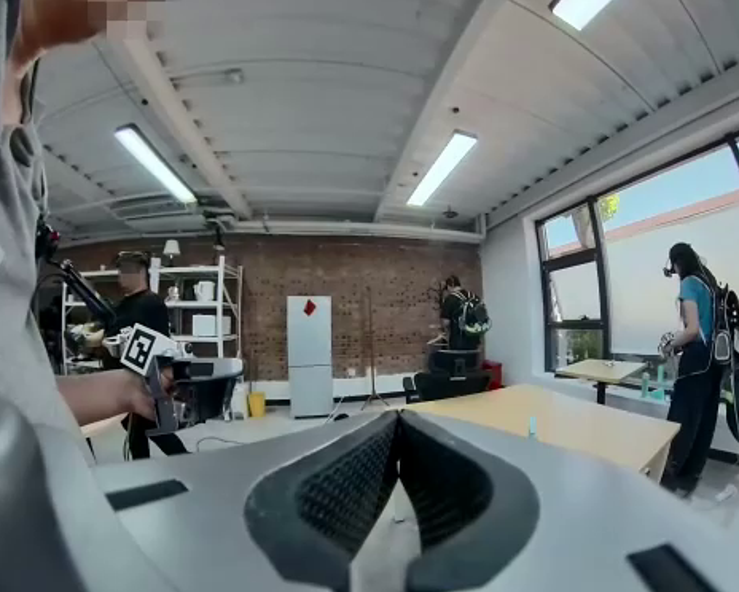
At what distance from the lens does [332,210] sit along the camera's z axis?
3190 mm

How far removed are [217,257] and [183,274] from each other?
54.2 cm

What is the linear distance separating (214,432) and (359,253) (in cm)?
268.7

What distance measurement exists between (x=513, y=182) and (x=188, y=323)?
14.212 feet

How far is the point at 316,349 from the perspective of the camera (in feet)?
8.419

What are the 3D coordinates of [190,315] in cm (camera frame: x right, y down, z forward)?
(-227.6, 24.9, 273.4)

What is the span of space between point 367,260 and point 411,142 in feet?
5.867

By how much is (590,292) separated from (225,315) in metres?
4.272

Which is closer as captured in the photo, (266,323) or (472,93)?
(472,93)

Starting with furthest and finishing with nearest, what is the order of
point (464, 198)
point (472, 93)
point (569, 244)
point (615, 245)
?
point (464, 198), point (569, 244), point (615, 245), point (472, 93)

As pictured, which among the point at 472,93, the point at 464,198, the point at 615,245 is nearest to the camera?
the point at 472,93

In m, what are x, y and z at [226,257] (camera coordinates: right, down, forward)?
(-1.862, -0.499, 2.931)

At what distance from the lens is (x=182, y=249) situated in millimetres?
2820

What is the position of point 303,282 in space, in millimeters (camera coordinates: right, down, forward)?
(-862, -174, 3107)

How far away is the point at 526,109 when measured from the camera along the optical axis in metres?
1.300

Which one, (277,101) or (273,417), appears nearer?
(277,101)

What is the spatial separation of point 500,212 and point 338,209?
2.278 m

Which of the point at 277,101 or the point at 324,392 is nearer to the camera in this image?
the point at 277,101

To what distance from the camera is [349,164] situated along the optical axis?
225.2cm

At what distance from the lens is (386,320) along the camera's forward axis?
128.52 inches

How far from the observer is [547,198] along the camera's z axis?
7.311 ft

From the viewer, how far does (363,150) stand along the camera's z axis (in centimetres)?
203.3

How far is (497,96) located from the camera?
1.258 metres
